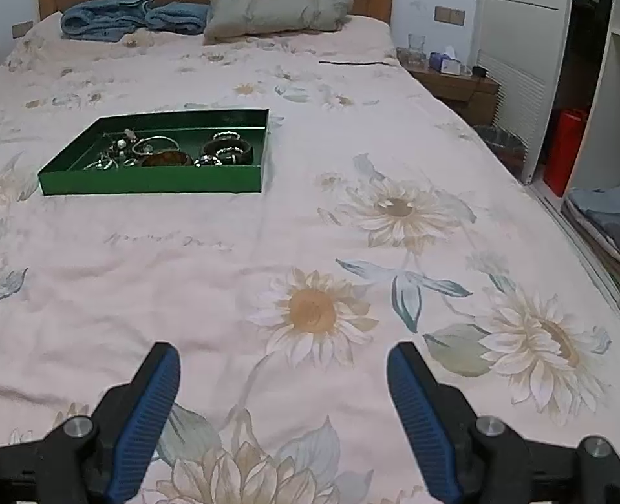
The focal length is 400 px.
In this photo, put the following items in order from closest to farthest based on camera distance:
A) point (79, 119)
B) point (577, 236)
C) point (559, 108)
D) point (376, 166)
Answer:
point (376, 166) → point (79, 119) → point (577, 236) → point (559, 108)

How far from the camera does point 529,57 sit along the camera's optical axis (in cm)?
129.9

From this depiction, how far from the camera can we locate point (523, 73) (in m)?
1.356

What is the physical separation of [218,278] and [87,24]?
163.1 cm

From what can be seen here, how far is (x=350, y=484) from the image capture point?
0.207 meters

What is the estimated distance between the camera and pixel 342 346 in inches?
11.16

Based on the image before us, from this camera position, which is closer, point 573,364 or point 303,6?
point 573,364

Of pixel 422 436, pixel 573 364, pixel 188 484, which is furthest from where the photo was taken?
pixel 573 364

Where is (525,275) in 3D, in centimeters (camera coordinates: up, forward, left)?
(-2.4, 35.0, -21.3)

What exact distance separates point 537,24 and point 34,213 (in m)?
1.696

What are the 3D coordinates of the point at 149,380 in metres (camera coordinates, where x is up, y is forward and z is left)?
(-0.033, 0.090, 0.040)

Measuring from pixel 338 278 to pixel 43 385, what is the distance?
256 mm

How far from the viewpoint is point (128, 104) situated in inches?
28.67

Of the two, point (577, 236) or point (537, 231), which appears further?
point (577, 236)

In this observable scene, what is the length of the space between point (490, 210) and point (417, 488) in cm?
34.6

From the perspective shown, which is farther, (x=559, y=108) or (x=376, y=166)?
(x=559, y=108)

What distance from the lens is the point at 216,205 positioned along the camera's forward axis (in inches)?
16.86

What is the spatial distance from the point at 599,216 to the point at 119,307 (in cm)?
137.2

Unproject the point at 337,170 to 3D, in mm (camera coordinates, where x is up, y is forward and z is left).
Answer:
(104, 500, -35)

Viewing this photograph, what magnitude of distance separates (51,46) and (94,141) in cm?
126.3

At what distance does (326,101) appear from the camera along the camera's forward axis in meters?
0.775

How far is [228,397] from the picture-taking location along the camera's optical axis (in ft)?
0.810

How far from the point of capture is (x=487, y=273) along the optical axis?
13.77 inches
